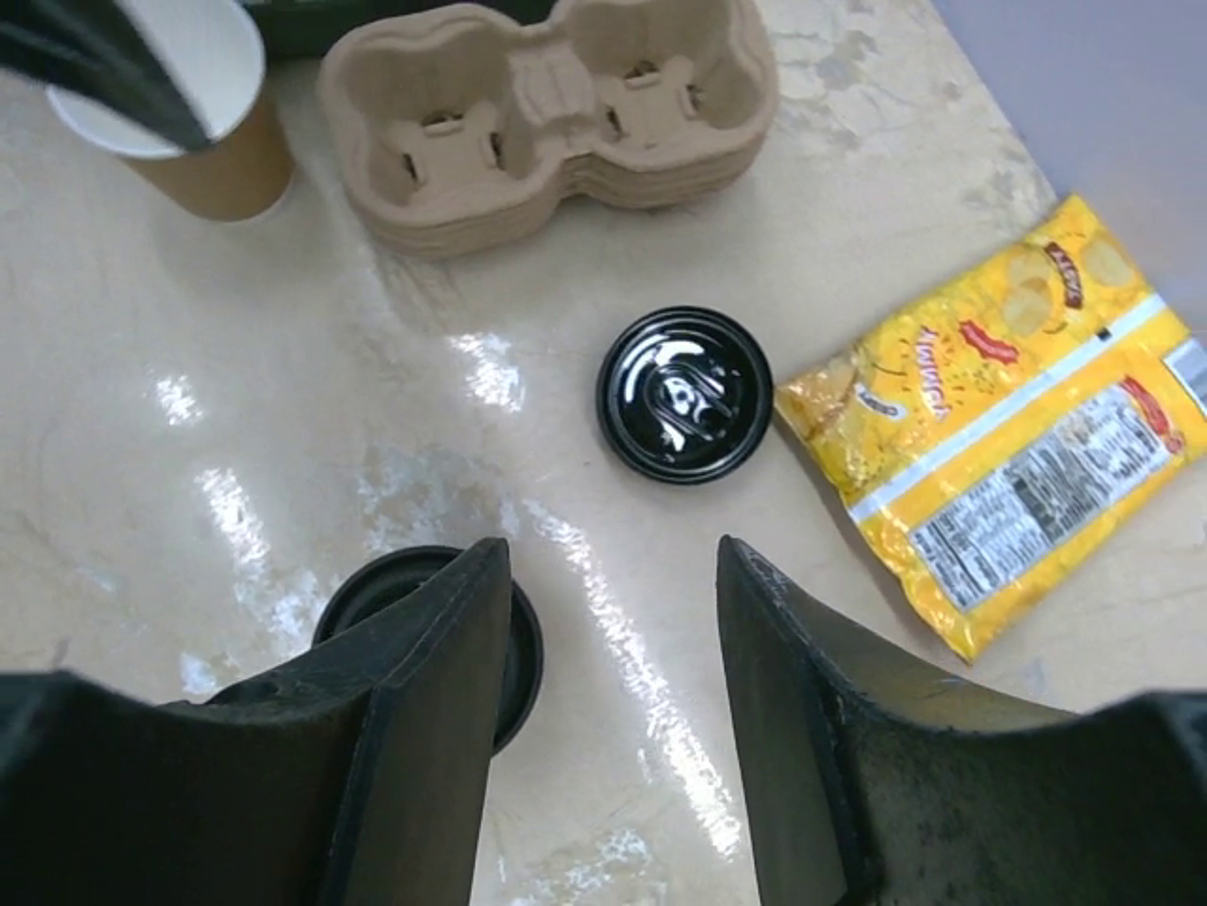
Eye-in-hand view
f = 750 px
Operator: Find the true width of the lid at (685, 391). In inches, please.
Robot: 3.5 inches.
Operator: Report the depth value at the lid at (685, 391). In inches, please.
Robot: 15.1 inches.
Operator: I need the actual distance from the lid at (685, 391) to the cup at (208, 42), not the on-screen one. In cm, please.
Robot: 26.7 centimeters.
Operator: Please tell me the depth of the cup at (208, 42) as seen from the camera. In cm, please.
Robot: 32.1 centimeters.
